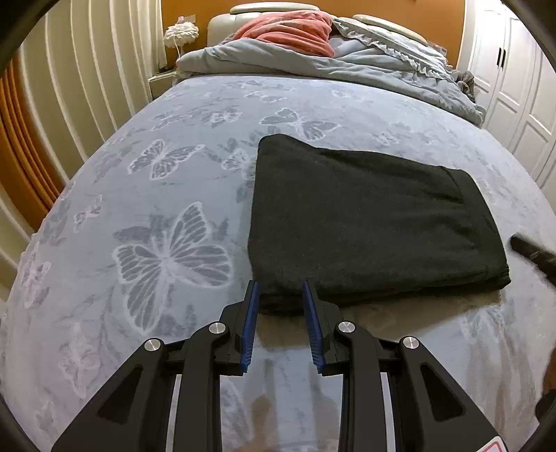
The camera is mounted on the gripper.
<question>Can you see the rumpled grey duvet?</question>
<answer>Yes</answer>
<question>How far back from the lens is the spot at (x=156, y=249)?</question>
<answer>It's about 21.2 cm away.</answer>
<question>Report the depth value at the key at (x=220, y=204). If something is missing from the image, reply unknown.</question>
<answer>unknown</answer>
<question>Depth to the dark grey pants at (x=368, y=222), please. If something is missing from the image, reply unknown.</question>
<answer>Depth: 19.9 cm.</answer>
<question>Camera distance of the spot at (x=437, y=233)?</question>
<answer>The depth is 19.0 cm.</answer>
